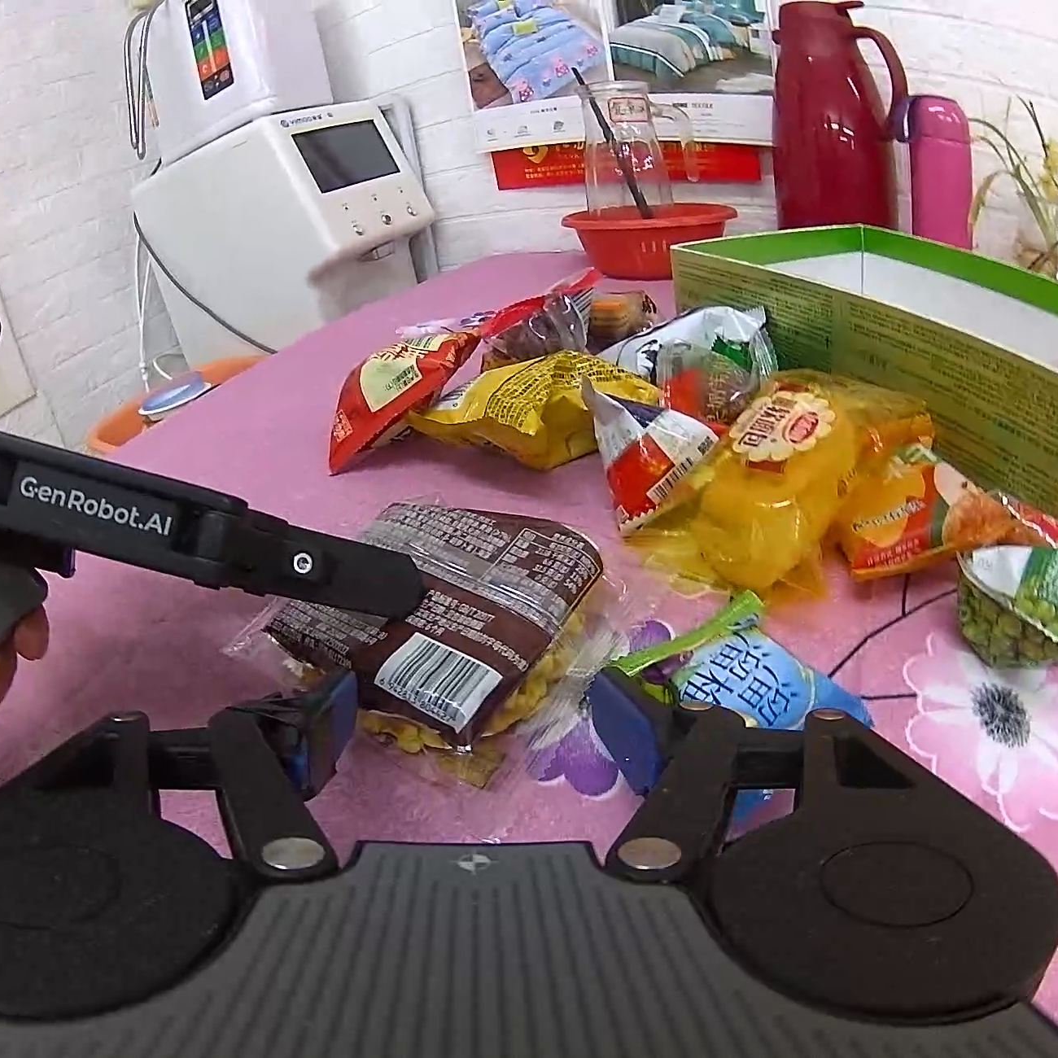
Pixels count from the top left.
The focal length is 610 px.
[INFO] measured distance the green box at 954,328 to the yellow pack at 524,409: 18.0 cm
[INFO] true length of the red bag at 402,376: 9.0 cm
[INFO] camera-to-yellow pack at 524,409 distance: 23.0 cm
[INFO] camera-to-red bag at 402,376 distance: 28.6 cm
